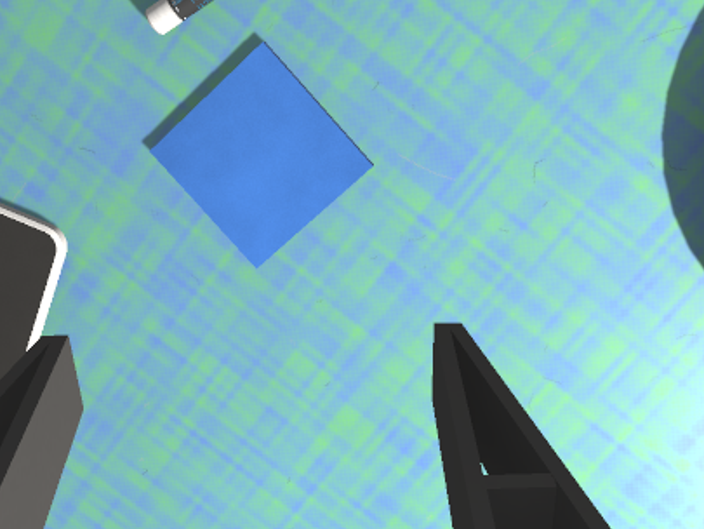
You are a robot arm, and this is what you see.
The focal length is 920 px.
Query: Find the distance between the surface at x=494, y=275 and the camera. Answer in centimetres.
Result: 38.3cm
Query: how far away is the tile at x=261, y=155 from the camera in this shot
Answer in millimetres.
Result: 378mm
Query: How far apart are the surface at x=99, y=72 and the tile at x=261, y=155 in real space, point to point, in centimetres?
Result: 7.7cm
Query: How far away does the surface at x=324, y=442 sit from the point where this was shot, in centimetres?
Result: 41.2cm
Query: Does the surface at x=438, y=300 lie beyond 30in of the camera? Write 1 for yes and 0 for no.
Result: 0
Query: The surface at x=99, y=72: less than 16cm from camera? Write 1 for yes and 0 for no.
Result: 0
